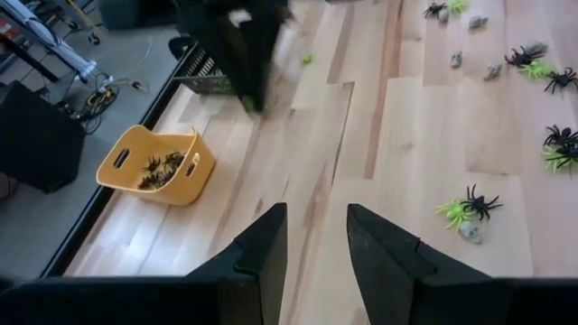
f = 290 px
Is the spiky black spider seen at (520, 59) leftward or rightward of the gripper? right
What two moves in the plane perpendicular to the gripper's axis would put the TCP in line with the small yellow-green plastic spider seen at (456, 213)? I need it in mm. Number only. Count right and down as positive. 137, 74
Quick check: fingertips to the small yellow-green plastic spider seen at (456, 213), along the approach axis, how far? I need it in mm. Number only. 134
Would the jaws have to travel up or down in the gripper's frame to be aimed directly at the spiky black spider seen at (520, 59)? up
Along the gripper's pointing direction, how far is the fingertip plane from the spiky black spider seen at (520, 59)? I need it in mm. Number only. 250
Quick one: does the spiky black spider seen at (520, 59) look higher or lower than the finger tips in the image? higher
